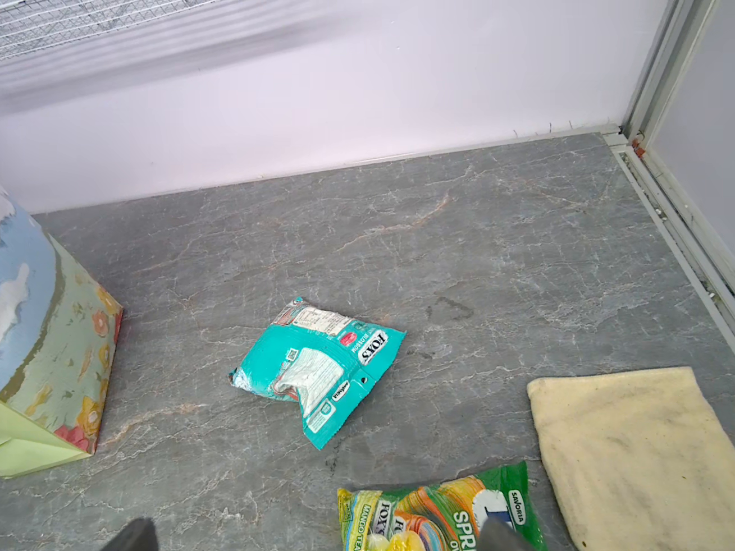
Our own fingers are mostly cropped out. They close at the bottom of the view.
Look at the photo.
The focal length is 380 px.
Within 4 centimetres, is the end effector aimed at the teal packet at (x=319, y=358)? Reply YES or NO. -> NO.
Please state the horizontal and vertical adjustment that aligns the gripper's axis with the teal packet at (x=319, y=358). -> Right: 0.7 centimetres, down: 10.0 centimetres.
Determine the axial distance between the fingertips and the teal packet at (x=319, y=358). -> 24.2 centimetres.
